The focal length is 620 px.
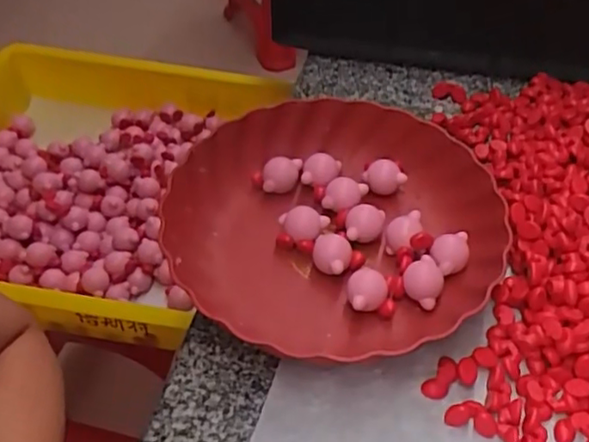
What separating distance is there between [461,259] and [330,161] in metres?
0.136

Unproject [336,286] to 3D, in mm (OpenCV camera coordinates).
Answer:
(31, 48, 454)

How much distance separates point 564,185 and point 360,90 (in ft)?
0.728

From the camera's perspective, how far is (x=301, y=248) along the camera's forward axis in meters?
0.468

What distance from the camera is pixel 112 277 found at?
2.373 ft

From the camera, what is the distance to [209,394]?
40.4 cm

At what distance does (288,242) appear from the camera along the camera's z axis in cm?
47.1

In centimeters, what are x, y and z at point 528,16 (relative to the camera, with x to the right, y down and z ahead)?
(22.0, -19.3, 57.4)

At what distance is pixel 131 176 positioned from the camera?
831 mm

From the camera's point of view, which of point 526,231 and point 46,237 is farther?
point 46,237

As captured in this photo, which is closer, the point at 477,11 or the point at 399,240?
the point at 399,240

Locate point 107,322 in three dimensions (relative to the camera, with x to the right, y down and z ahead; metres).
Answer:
(-0.200, 0.109, 0.680)

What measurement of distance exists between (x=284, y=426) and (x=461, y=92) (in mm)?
369

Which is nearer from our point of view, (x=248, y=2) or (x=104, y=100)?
(x=104, y=100)

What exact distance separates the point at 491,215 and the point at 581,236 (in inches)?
2.61

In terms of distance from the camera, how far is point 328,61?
630 mm

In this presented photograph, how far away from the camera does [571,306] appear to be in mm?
407

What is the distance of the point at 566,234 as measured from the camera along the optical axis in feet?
1.431

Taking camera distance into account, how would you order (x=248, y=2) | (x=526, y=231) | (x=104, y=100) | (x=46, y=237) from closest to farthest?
(x=526, y=231) → (x=46, y=237) → (x=104, y=100) → (x=248, y=2)

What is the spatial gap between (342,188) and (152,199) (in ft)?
1.196

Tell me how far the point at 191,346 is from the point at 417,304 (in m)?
0.161

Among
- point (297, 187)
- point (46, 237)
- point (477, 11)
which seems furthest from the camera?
point (46, 237)

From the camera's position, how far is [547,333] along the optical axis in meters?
0.396
